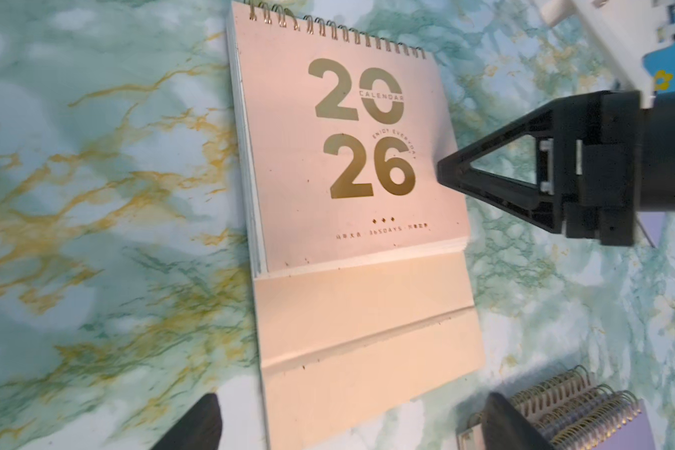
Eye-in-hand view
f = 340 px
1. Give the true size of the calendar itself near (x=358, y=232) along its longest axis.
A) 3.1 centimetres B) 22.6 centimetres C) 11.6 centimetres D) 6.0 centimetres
B
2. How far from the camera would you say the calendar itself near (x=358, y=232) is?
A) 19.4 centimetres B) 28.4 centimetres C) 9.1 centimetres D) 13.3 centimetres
A
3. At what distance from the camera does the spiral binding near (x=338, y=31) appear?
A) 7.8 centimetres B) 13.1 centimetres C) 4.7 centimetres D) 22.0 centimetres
D
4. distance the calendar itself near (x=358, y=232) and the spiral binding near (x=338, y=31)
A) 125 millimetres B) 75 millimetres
A
